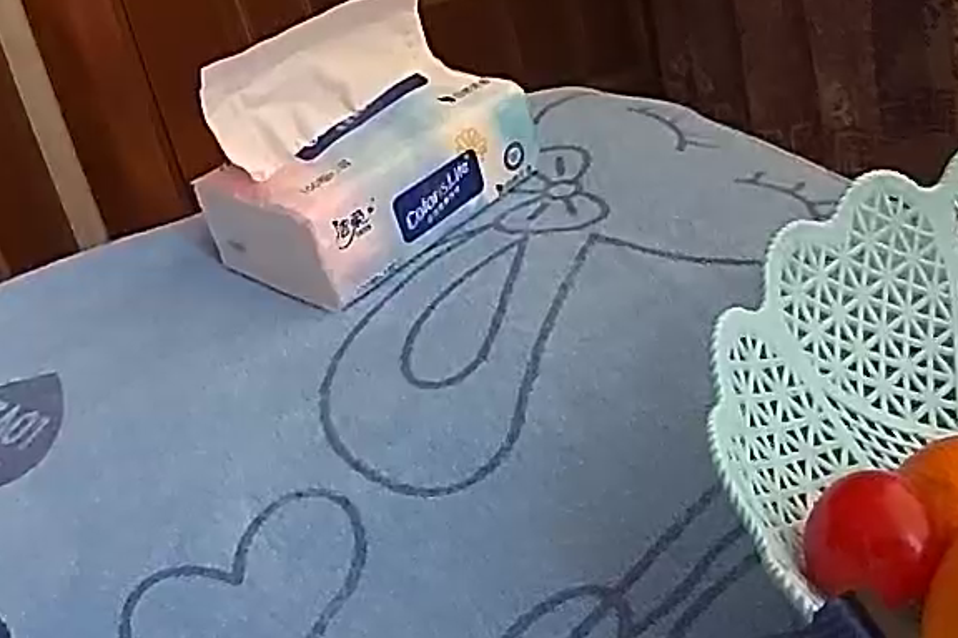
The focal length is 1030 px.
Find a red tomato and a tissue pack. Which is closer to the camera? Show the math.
Red tomato: at (867, 527), depth ~ 18.8 cm
Tissue pack: at (358, 145), depth ~ 41.9 cm
Compare the depths: 18.8 < 41.9
Answer: red tomato
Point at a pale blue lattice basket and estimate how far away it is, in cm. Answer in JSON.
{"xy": [913, 318], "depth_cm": 27.4}
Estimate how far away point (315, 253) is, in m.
0.399
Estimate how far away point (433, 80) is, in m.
0.450
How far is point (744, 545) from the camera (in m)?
0.252
